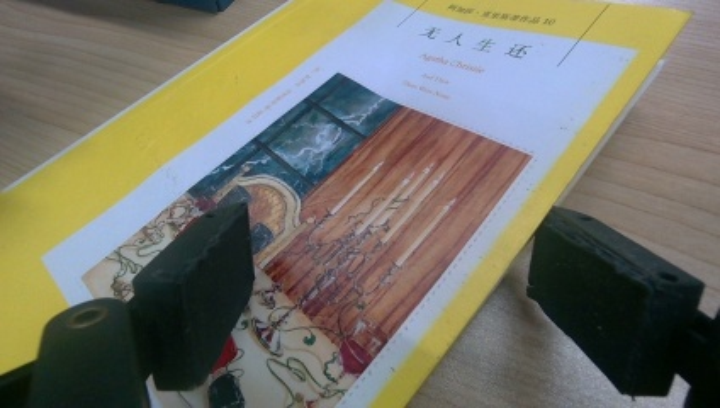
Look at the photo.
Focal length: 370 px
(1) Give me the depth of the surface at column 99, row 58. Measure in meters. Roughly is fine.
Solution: The estimated depth of the surface at column 99, row 58 from the camera is 0.19 meters.
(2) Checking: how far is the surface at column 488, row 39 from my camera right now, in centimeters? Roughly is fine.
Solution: The surface at column 488, row 39 is at a depth of 13 centimeters.
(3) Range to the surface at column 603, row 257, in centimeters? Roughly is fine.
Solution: In this image, the depth of the surface at column 603, row 257 is roughly 7 centimeters.
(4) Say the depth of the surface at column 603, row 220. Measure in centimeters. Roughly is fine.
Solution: The distance between the lens and the surface at column 603, row 220 is 12 centimeters.
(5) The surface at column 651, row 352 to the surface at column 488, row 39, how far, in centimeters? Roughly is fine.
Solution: Going straight from the surface at column 651, row 352 to the surface at column 488, row 39 covers 11 centimeters.
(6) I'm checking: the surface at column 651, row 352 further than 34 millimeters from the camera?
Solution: Yes.
